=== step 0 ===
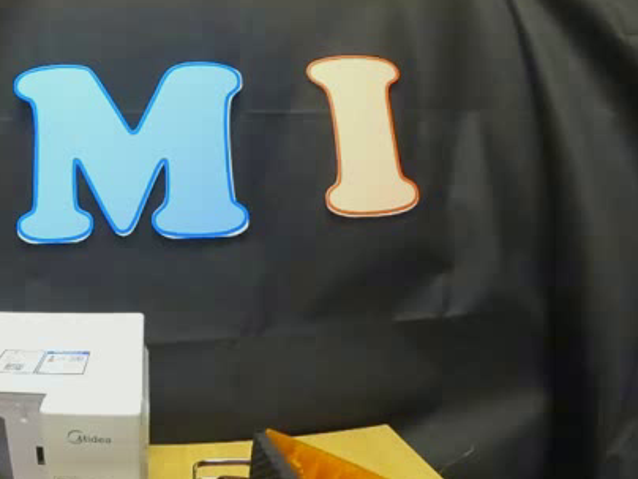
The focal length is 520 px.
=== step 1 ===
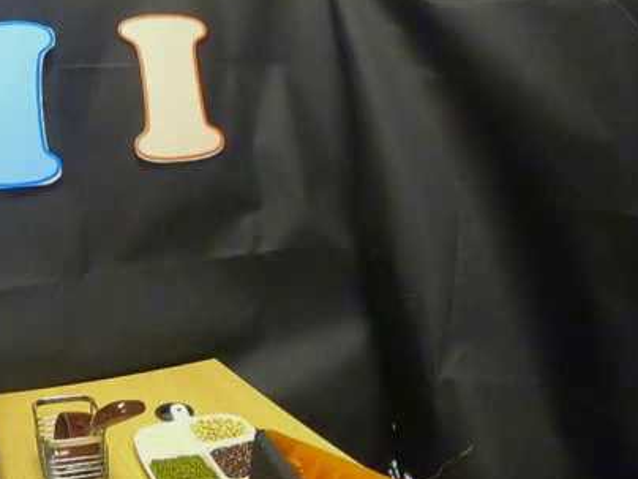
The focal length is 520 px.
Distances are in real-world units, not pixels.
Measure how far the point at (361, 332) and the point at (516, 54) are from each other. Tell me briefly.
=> Roughly 0.682 meters in a straight line.
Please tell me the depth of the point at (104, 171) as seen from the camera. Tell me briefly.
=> It's 0.756 meters away.
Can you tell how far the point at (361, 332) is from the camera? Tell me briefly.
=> The depth is 1.070 meters.
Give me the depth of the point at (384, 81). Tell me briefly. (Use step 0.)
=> Somewhere near 0.867 meters.
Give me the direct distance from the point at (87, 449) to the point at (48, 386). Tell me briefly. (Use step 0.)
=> Roughly 0.069 meters in a straight line.
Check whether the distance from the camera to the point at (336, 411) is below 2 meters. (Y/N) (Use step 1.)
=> Y.
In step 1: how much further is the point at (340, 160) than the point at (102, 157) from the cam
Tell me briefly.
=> Estimated 0.270 meters.
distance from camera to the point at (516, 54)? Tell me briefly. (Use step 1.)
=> Maybe 0.740 meters.
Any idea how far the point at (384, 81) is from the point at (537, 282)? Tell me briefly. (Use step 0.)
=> Just about 0.508 meters.
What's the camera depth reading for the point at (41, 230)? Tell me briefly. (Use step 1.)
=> Close to 0.689 meters.
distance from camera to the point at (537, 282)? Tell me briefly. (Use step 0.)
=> 0.934 meters from the camera.
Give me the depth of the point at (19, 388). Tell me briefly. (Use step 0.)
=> 0.323 meters.
